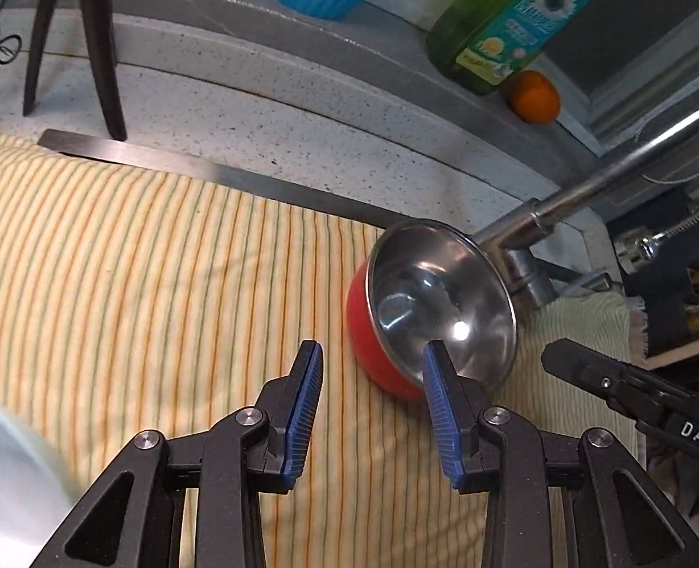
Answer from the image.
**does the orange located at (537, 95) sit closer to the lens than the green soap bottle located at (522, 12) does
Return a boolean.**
False

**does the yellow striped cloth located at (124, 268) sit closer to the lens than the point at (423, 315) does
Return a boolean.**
True

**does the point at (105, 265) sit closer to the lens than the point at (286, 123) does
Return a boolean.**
True

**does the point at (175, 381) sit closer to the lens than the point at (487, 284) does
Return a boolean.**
True

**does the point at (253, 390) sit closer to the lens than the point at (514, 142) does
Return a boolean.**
True

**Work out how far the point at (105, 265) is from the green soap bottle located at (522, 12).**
373 mm

